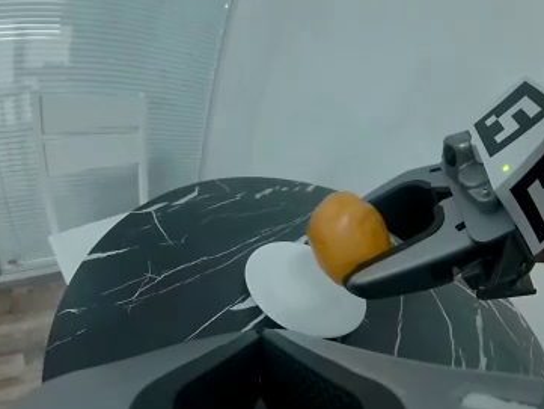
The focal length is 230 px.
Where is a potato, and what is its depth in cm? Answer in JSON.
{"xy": [347, 234], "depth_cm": 16.8}
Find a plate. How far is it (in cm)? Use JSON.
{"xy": [293, 287], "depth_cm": 26.5}
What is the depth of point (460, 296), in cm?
32.3
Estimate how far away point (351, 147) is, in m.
0.724
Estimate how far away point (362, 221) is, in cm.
16.9
